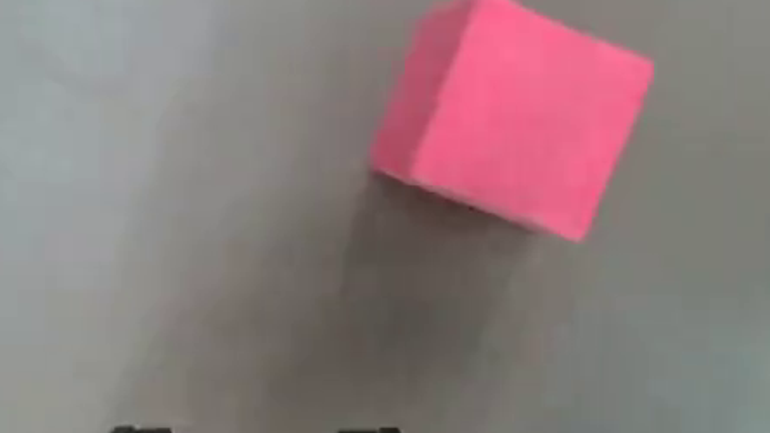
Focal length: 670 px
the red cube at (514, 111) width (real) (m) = 0.078
